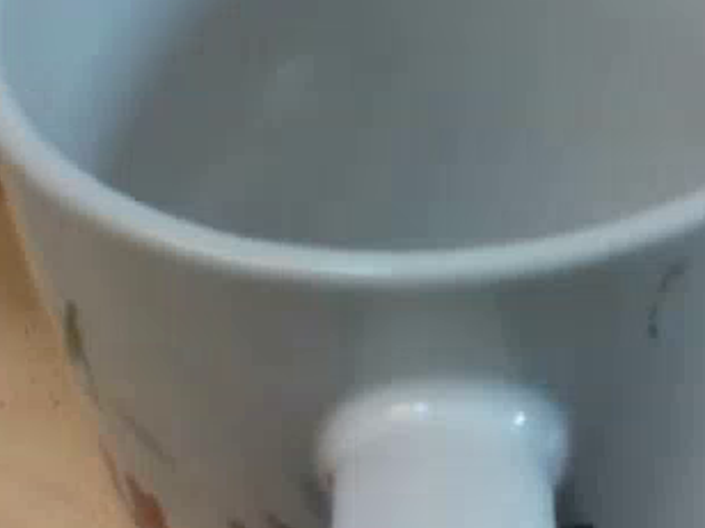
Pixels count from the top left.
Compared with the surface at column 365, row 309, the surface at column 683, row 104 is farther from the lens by 5.6 centimeters.
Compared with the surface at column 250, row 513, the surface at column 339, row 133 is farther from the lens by 5.6 centimeters.
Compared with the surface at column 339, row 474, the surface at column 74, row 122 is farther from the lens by 3.9 centimeters.
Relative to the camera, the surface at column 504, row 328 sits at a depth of 10.2 centimeters.
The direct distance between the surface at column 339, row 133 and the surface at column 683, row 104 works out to 4.4 centimeters.
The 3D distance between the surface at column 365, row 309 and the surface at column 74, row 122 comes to 5.4 centimeters.
